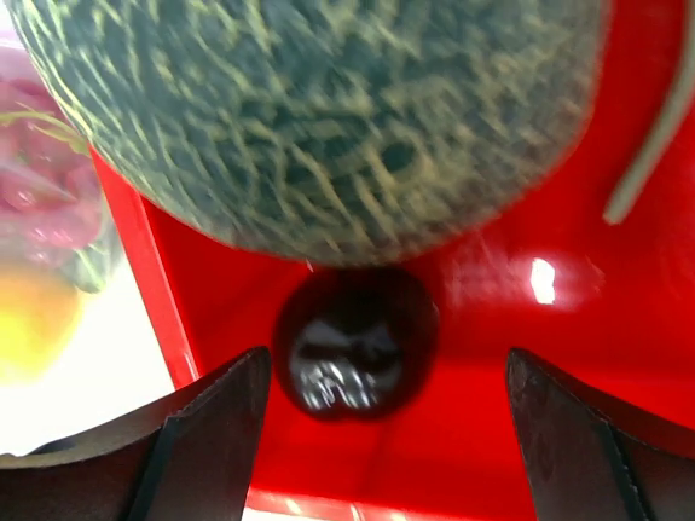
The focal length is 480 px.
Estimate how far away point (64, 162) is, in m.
0.19
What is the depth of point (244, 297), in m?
0.17
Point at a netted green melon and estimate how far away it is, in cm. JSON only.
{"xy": [329, 132], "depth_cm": 6.2}
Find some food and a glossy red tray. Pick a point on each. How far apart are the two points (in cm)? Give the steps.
Food: at (41, 305), depth ≈ 21.4 cm
Glossy red tray: at (650, 307), depth ≈ 17.8 cm
Gap in the image plane ≈ 25.8 cm
Depth gap = 21.4 − 17.8 = 3.6 cm
Straight-line distance = √(gap in the image plane² + depth gap²) = √(25.8² + 3.6²) = 26.0 cm
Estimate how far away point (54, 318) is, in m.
0.22
